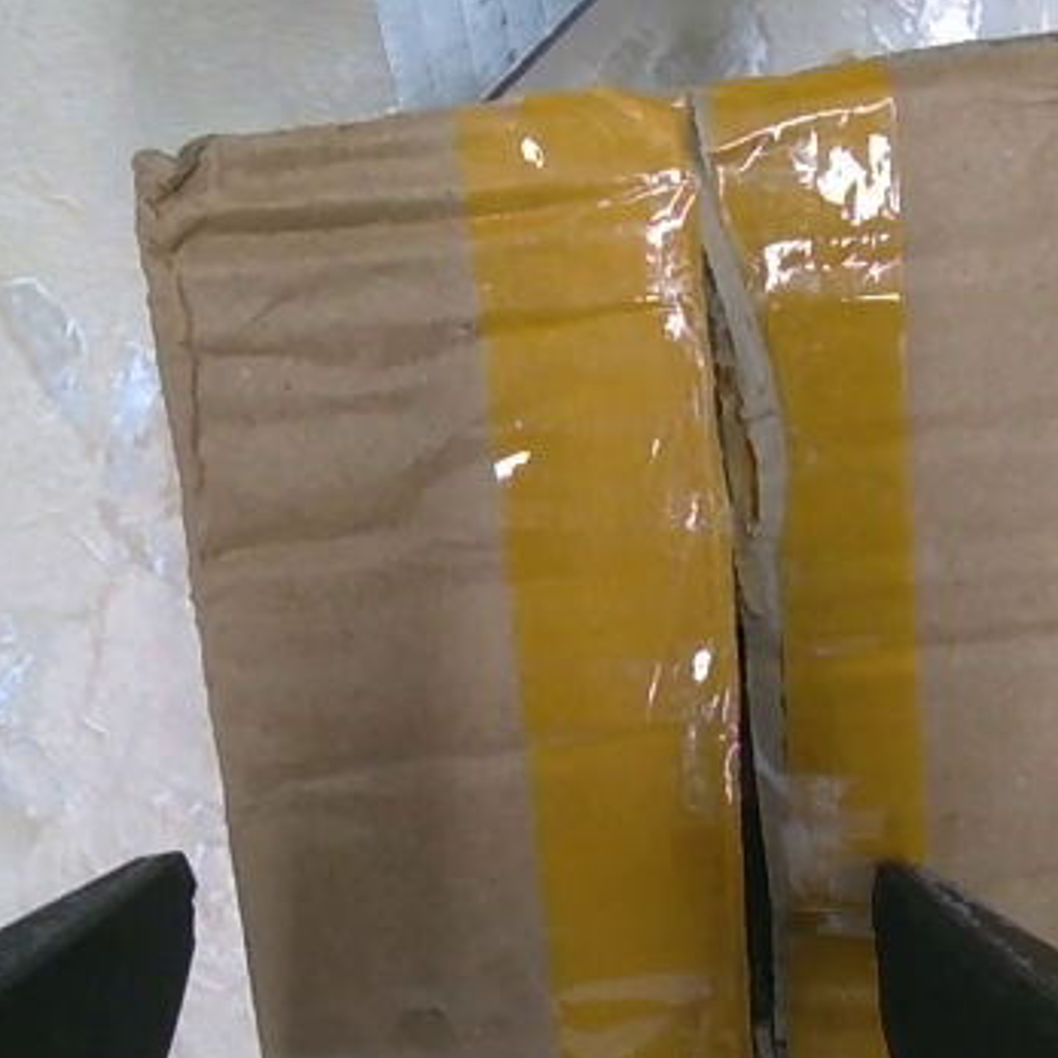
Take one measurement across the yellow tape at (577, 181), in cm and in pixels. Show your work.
Actual span ~ 2.3 cm
Opposite edges: (531, 768), (734, 746)
Apparent span = sqrt((734 - 531)**2 + (768 - 746)**2) = 204 px
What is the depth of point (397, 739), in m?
0.13
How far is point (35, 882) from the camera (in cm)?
28.0
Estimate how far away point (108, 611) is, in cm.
26.5
